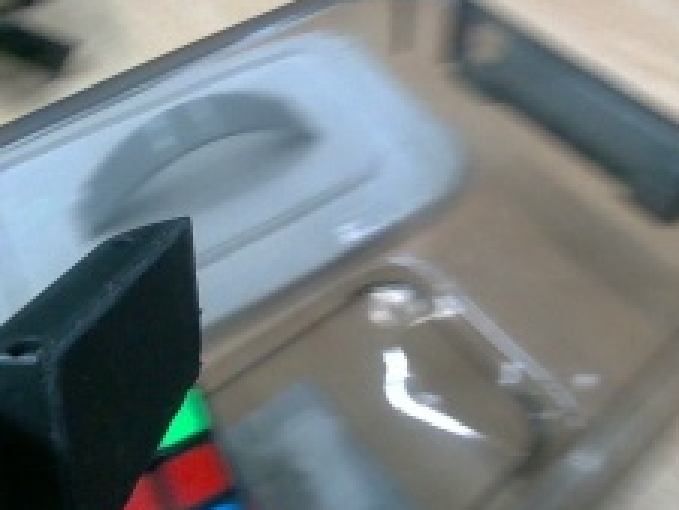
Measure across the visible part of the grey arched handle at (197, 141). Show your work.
True size ≈ 11.7 cm
Edge pixels: (86, 191), (284, 103)
Size in pixels = √((284 − 86)² + (191 − 103)²) = 217 px
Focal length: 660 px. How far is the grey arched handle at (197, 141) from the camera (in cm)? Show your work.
Distance from the camera = focal length × true size ÷ size in pixels = 660 × 11.7 ÷ 217 = 35.6 cm
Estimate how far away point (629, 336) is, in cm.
27.9
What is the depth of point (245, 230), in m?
0.32
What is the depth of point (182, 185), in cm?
33.9
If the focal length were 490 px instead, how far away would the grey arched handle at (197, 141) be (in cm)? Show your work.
Distance from the camera = focal length × true size ÷ size in pixels = 490 × 11.7 ÷ 217 = 26.4 cm
